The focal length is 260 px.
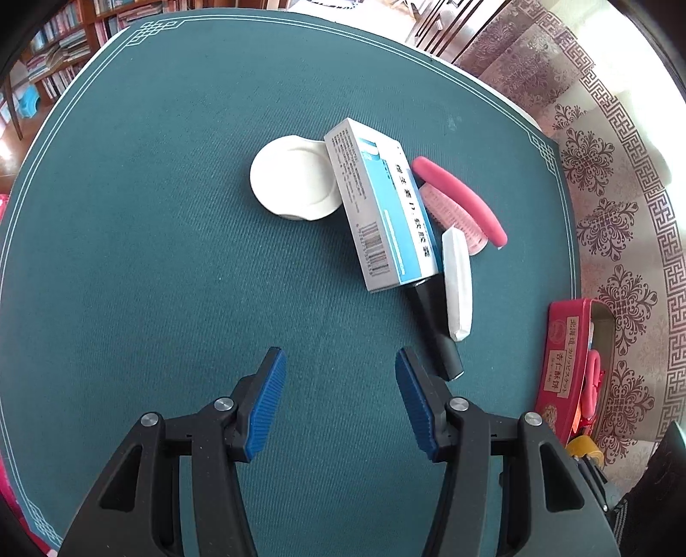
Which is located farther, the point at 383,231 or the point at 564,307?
the point at 564,307

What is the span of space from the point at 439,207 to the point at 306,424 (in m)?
0.191

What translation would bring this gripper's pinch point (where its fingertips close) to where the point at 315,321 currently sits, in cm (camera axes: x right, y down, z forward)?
(-1.5, -1.3, 3.9)

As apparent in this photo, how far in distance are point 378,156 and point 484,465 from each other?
0.164 meters

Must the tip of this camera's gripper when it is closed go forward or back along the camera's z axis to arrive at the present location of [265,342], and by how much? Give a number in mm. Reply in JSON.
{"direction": "forward", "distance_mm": 28}

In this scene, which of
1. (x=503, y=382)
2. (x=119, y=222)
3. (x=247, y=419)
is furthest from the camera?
(x=503, y=382)

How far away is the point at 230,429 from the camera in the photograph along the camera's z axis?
6.7cm

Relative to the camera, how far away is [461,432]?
62 millimetres

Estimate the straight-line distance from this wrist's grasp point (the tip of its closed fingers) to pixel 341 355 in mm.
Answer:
42

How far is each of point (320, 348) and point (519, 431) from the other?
12.8cm

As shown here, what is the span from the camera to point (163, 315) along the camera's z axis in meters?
0.143

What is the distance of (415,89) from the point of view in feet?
0.762

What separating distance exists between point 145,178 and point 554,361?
17.51 inches

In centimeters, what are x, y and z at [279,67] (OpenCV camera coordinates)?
(-6.0, -22.1, 19.1)

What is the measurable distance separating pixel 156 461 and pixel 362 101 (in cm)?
28.6

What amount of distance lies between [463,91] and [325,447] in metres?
0.437

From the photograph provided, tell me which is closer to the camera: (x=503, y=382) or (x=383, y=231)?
(x=383, y=231)

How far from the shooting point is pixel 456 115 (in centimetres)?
24.5

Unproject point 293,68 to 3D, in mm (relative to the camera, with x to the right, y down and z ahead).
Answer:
(-46, -219, 194)

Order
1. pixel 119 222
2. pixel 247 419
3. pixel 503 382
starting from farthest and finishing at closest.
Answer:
1. pixel 503 382
2. pixel 119 222
3. pixel 247 419

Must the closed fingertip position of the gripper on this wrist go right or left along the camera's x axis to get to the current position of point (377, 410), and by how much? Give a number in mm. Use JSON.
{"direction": "right", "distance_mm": 28}

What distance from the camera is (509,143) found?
0.889 ft

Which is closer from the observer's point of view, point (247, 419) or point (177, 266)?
point (247, 419)

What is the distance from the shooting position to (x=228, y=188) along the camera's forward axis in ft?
0.541

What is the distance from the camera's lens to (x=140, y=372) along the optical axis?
0.131 meters

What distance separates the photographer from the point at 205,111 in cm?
16.6

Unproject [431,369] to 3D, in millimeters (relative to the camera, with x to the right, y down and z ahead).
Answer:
(71, 63, 186)
